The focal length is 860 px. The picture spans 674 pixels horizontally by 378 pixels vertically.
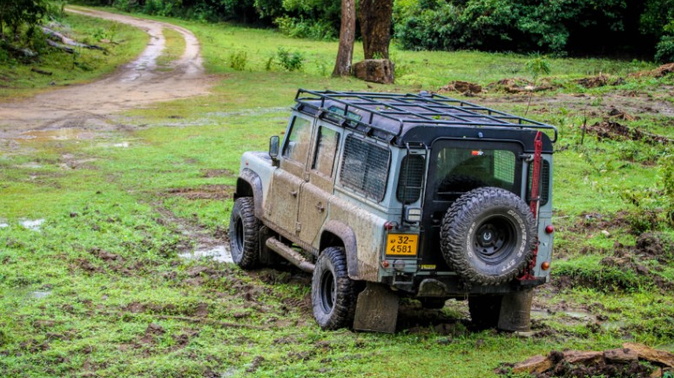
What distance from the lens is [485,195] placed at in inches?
289

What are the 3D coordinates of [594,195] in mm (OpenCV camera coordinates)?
(4343, 110, 14634)

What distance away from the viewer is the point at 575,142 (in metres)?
18.5

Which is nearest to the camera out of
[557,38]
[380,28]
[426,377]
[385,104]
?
[426,377]

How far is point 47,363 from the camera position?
6.77 metres

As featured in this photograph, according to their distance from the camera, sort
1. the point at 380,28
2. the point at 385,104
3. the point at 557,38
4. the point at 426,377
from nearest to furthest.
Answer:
the point at 426,377 < the point at 385,104 < the point at 380,28 < the point at 557,38

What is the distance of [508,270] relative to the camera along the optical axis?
754cm

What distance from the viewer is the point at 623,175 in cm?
1603

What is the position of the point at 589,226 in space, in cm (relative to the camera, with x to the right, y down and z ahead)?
(369, 54, 1265)

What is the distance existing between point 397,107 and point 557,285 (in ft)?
10.2

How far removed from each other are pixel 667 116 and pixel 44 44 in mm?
22351

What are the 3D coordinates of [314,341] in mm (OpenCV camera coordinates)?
(-201, 1381, 7790)

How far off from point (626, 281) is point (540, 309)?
150cm

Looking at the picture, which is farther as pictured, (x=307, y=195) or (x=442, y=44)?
(x=442, y=44)

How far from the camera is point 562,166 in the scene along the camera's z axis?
1678 centimetres

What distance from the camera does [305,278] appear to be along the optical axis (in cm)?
1018

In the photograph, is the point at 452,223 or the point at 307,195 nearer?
the point at 452,223

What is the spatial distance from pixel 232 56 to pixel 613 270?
2434 cm

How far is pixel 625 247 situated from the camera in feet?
37.4

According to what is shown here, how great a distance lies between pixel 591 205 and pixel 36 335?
931 centimetres

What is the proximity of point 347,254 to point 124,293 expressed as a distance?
8.79 ft

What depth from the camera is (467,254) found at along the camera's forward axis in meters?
7.37

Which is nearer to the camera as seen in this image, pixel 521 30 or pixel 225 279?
pixel 225 279
